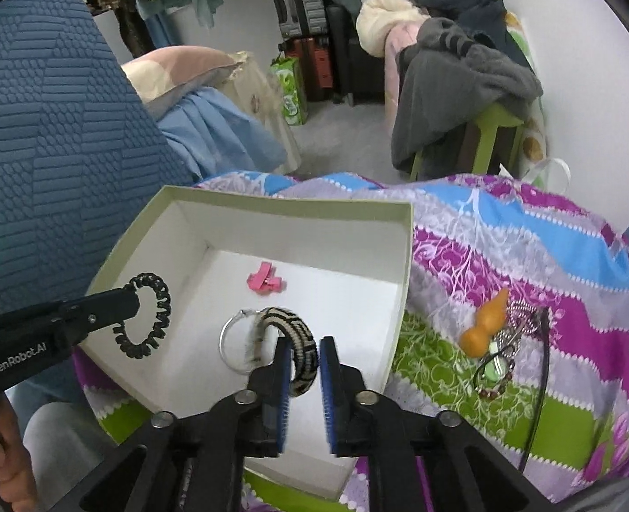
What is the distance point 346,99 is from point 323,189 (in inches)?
52.13

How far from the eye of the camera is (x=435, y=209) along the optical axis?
28.2 centimetres

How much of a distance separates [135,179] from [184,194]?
0.329ft

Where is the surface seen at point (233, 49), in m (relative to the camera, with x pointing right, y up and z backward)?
(-0.600, 1.635, -1.607)

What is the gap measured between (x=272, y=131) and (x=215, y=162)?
365 millimetres

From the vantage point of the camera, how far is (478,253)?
250 mm

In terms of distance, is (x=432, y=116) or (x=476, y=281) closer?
(x=476, y=281)

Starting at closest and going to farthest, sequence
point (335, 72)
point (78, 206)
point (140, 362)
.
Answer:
point (78, 206) < point (140, 362) < point (335, 72)

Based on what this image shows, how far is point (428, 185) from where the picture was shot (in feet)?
1.069

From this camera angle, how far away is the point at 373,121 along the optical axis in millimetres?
1243

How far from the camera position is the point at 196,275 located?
304 millimetres

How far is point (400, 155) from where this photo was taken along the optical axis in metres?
0.829

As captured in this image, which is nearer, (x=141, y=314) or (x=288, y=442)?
(x=288, y=442)

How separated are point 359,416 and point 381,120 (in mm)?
1431

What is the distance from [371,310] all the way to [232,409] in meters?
0.191

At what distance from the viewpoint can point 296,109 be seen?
1.221 meters

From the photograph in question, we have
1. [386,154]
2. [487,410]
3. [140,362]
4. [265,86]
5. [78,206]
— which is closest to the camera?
[487,410]

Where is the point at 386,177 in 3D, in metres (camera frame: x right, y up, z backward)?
(0.274, 0.298, -0.972)

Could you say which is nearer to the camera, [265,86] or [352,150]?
[265,86]

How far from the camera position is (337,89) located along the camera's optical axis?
1.358 metres

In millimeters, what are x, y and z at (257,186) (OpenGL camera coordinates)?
(-74, 91, -343)

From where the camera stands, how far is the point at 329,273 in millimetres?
273

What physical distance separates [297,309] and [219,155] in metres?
0.350
